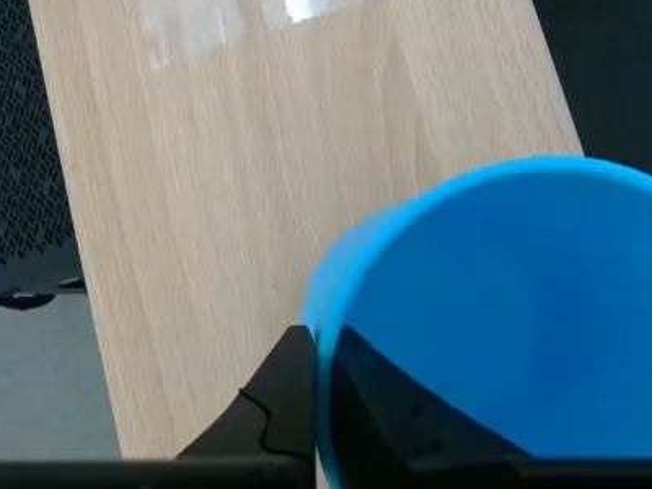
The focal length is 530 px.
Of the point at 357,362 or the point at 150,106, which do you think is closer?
the point at 357,362

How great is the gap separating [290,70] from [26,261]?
591mm

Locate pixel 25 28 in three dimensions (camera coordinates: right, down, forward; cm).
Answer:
(-41.0, -29.5, 68.5)

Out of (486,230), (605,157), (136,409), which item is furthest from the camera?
(605,157)

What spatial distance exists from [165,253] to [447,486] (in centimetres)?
17.1

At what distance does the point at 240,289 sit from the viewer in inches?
7.80

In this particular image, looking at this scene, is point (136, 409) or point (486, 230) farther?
point (136, 409)

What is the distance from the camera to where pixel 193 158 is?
0.677 feet

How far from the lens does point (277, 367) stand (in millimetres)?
83

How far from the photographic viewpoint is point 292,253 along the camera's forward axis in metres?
0.20

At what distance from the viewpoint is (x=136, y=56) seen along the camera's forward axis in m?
0.22

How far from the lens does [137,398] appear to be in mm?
196

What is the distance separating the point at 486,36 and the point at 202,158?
4.56 inches

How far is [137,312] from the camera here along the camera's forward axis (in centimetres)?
20.0

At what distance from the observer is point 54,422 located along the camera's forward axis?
1170mm

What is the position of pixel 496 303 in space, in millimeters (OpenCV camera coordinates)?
(46, 17, 150)

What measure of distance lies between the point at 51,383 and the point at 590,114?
1.24 metres

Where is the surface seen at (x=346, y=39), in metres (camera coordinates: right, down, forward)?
(0.007, -0.080, 0.211)

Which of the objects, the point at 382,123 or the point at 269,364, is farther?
the point at 382,123

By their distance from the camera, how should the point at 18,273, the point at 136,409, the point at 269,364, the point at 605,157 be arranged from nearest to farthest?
the point at 269,364 → the point at 136,409 → the point at 605,157 → the point at 18,273

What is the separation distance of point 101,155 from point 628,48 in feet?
1.03

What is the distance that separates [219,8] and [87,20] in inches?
2.31

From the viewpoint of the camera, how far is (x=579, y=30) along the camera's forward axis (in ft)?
1.14
